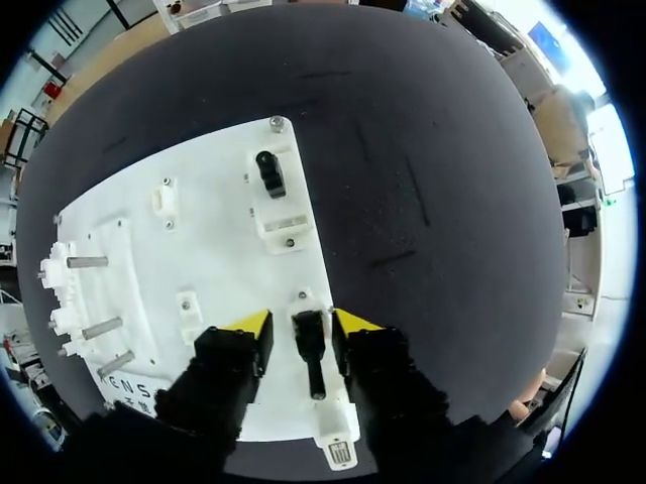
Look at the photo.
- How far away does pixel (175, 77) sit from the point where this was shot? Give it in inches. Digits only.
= 5.4
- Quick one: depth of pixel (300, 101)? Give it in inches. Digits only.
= 5.6
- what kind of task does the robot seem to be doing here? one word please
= assembly
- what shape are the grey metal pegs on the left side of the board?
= they're long, thin rods.
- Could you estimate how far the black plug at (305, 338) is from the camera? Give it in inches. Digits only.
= 3.9
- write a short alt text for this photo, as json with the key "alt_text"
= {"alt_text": "wrist camera view of a gripper with yellow tips over a white board on a dark table"}
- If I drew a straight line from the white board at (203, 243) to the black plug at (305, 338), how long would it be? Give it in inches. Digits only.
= 3.3
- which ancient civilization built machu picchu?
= machu picchu was built by the inca.
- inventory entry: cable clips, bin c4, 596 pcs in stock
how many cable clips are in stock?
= 596 pcs
